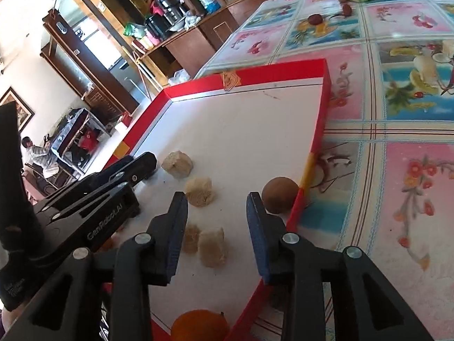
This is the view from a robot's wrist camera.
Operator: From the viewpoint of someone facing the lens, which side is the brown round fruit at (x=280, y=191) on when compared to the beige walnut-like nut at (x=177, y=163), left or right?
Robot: left
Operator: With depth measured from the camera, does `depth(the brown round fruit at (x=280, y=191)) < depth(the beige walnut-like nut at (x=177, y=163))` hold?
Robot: yes
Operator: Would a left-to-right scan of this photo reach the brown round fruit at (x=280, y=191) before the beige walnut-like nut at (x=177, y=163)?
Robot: no
